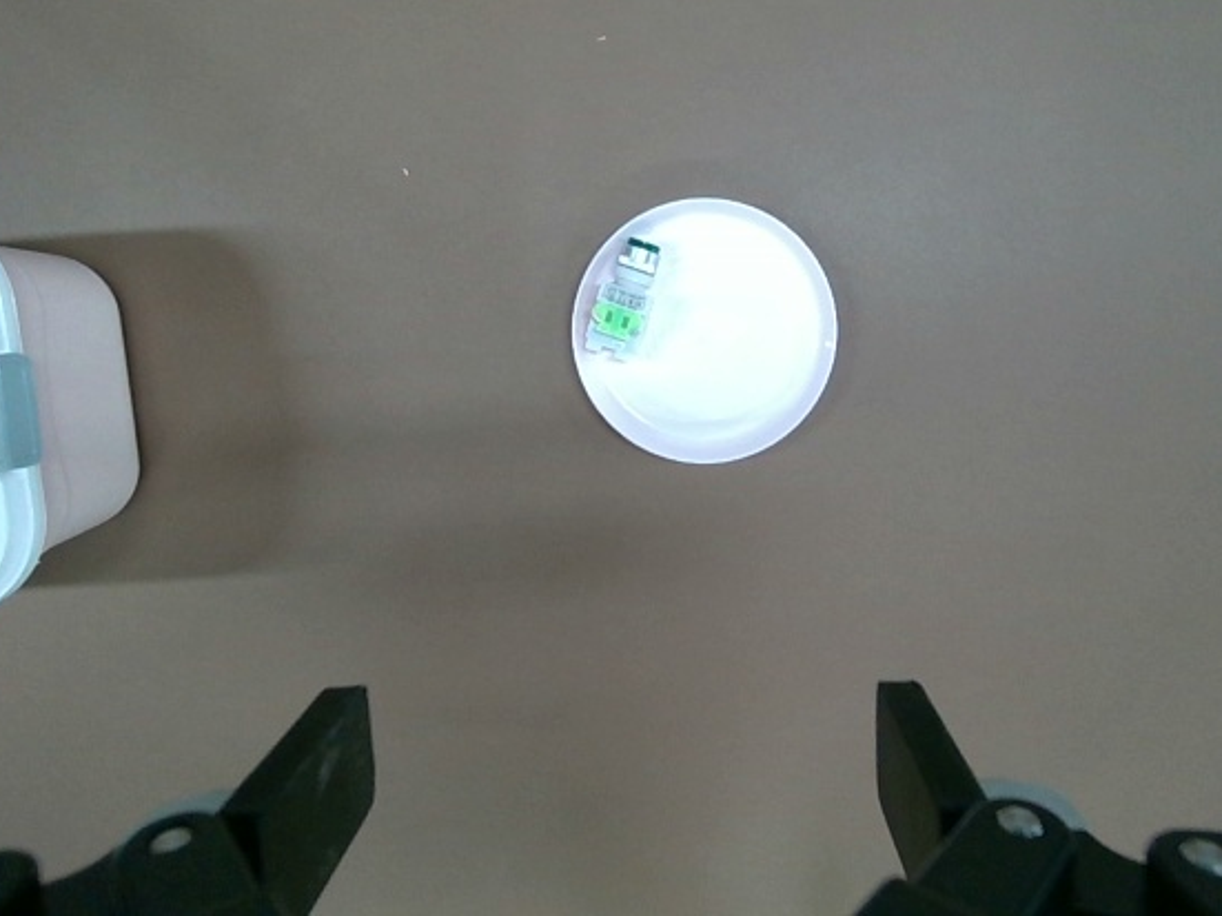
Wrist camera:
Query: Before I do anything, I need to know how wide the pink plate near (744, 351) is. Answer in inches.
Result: 7 in
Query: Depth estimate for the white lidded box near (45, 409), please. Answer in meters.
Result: 0.51 m
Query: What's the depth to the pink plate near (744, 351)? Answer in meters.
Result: 0.61 m
